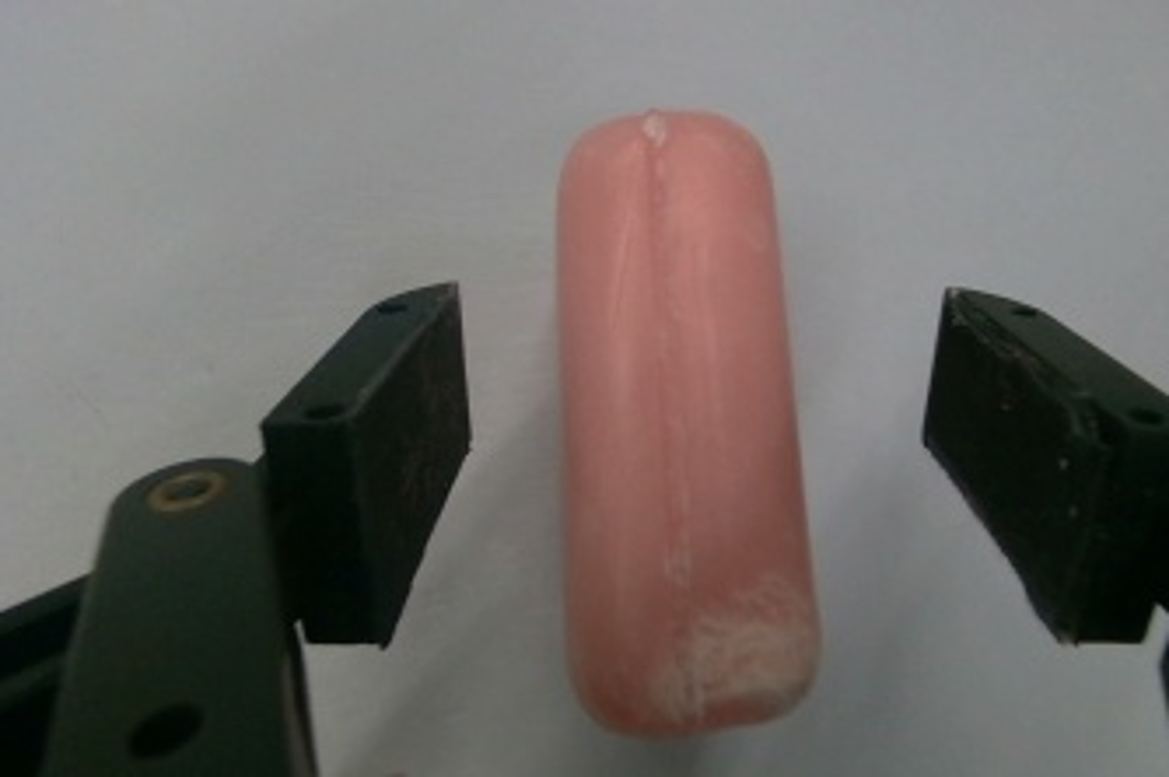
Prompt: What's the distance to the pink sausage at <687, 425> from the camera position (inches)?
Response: I'd say 3.5 in.

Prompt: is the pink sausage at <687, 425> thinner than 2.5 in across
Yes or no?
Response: yes

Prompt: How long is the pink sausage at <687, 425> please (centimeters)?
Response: It's about 7.7 cm long.

